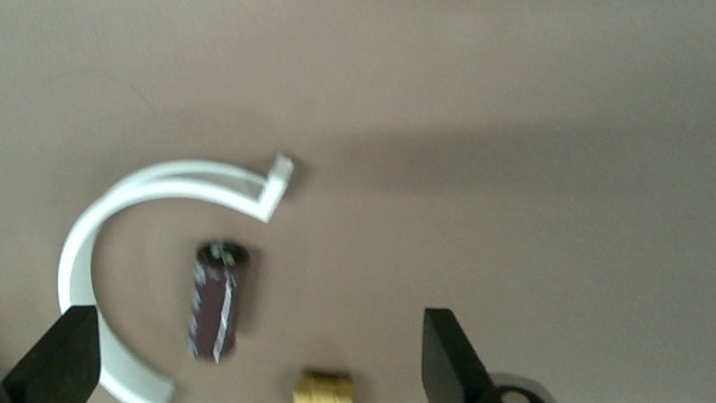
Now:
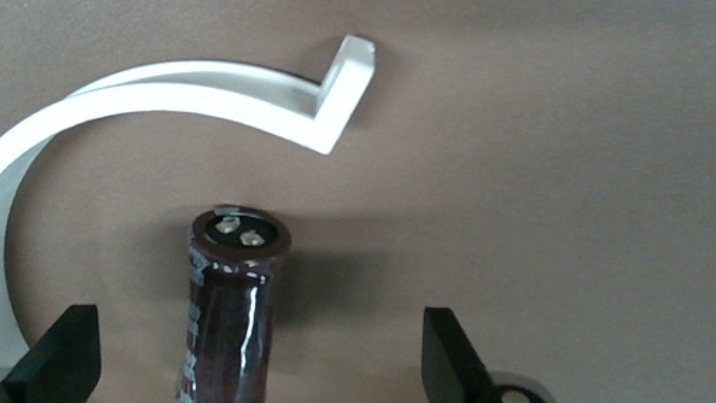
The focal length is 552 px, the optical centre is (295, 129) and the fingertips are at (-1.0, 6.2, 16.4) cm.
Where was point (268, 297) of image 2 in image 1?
[236, 292]
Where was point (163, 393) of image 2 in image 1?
[178, 343]
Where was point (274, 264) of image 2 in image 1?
[240, 276]
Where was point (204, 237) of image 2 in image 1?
[203, 257]
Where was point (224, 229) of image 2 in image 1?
[214, 254]
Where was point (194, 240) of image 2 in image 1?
[198, 259]
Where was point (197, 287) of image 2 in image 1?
[198, 284]
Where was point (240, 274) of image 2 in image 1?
[221, 279]
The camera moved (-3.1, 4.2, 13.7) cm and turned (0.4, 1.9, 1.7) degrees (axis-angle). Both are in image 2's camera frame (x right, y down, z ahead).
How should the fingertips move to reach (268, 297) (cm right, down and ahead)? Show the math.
Match in image 1: (236, 292)
Lens distortion: small
Without the rotation = (236, 292) rotated by (-0.4, -1.9, -1.7) degrees = (222, 299)
Parallax in x = 222 - 268 = -46 px
Pixels from centre = 222 - 295 = -73 px
Depth = (focal length * move right - pixels from centre * move ahead) / parallax = (552 * (-3.1) - (-73) * 13.7) / (-46) = (-1711.2 - (-1000.1)) / (-46) = -711.1 / (-46) = 15.5 cm
Right of the camera = (x - centre x) * depth / focal length = (268 - 295) * 15.5 / 552 = -0.8 cm
Down from the camera = (y - centre y) * depth / focal length = (297 - 129) * 15.5 / 552 = 4.7 cm
From the fingertips = (right, down, depth) - fingertips = (-0.8, 4.7, 15.5) - (-1.0, 6.2, 16.4) = (0.2, -1.5, -0.9) cm
Between the fingers? maybe
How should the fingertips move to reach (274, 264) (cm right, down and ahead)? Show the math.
Match in image 1: (240, 276)
Lens distortion: small
Without the rotation = (240, 276) rotated by (-0.4, -1.9, -1.7) degrees = (226, 283)
Parallax in x = 226 - 274 = -48 px
Pixels from centre = 226 - 295 = -69 px
Depth = (focal length * move right - pixels from centre * move ahead) / parallax = (552 * (-3.1) - (-69) * 13.7) / (-48) = (-1711.2 - (-945.3)) / (-48) = -765.9 / (-48) = 16.0 cm
Right of the camera = (x - centre x) * depth / focal length = (274 - 295) * 16.0 / 552 = -0.6 cm
Down from the camera = (y - centre y) * depth / focal length = (264 - 129) * 16.0 / 552 = 3.9 cm
From the fingertips = (right, down, depth) - fingertips = (-0.6, 3.9, 16.0) - (-1.0, 6.2, 16.4) = (0.4, -2.3, -0.4) cm
Between the fingers? no
